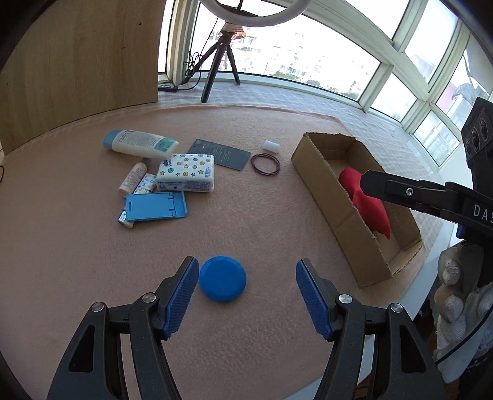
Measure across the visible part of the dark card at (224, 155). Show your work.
Physical size ≈ 9.8 cm
Edges: (190, 146), (247, 162)
Size in the image = √((247 − 190)² + (162 − 146)²) = 59 px
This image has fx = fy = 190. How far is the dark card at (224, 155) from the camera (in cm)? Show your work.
Distance = focal length × physical size ÷ size in the image = 190 × 9.8 ÷ 59 = 31.6 cm
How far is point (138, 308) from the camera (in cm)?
6.4
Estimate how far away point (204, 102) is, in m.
0.388
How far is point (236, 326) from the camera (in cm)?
17.2
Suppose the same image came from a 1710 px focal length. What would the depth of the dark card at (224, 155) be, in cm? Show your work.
Distance = focal length × physical size ÷ size in the image = 1710 × 9.8 ÷ 59 = 284.0 cm
